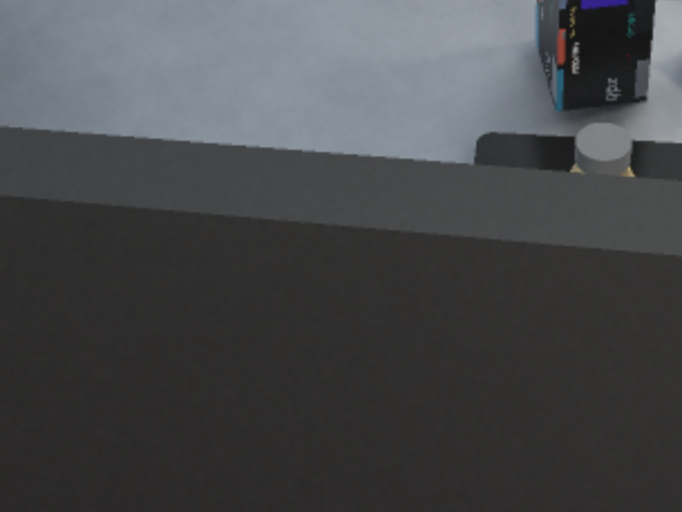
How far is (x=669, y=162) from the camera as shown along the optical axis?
3.344ft

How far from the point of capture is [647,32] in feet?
3.365

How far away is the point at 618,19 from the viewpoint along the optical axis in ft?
3.330

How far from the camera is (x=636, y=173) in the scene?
101.4cm

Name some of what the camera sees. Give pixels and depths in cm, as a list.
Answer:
- box [595,1]: 100.2 cm

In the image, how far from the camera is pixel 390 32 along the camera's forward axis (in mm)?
1144

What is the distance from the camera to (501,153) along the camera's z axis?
103.6 centimetres

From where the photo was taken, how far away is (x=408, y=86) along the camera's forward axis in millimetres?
1102
